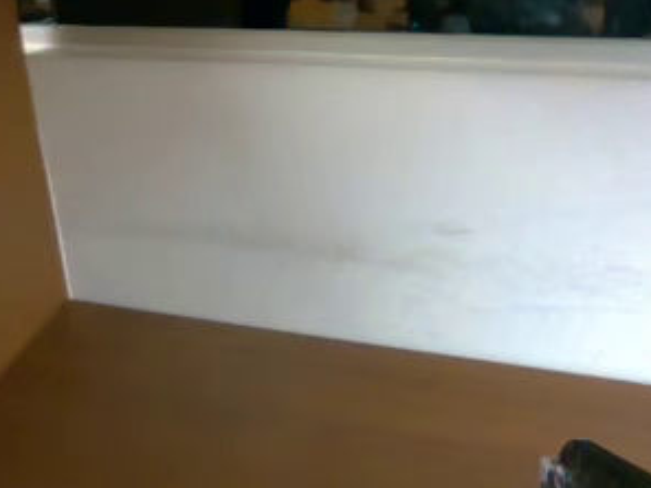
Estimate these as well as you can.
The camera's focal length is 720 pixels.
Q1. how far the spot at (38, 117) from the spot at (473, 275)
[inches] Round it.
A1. 23 inches

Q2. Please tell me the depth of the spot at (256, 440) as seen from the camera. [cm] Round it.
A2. 79 centimetres

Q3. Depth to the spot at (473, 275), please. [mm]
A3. 892 millimetres

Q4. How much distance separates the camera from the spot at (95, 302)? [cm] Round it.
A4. 102 centimetres

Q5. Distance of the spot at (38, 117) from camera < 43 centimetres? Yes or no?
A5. no

